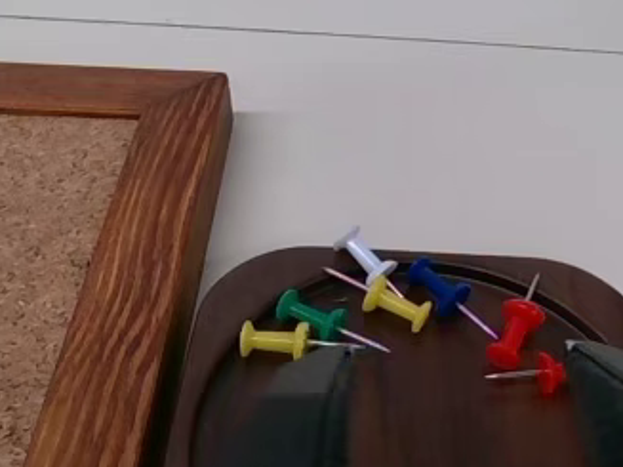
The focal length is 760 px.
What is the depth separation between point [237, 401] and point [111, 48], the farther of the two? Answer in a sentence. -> How much farther point [111, 48] is than point [237, 401] from the camera: 9.5 centimeters.
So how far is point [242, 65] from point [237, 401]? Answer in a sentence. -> Point [242, 65] and point [237, 401] sit about 12.2 centimeters from each other.
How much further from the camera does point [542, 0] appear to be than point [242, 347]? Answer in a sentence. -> Along the optical axis, point [542, 0] is offset behind point [242, 347] by 11.6 centimeters.
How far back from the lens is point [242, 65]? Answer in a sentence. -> The distance between the lens and point [242, 65] is 23.1 centimeters.
